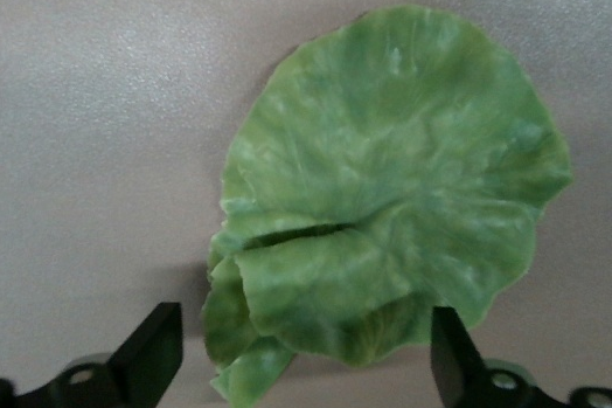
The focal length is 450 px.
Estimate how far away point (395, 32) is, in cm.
13.4
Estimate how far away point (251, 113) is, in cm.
13.5
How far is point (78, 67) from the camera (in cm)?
14.0
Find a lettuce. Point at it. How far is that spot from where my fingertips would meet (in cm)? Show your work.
Where the fingertips would meet: at (306, 330), depth ≈ 16.4 cm
Lettuce: at (397, 163), depth ≈ 14.6 cm
Ahead = object depth - fingertip depth = 14.6 - 16.4 = -1.8 cm
Right of the fingertips ≈ 3.0 cm
Down from the fingertips ≈ -6.1 cm
Distance = sqrt(ahead^2 + right^2 + down^2) = sqrt((-1.8)^2 + 3.0^2 + (-6.1)^2) = 7.0 cm
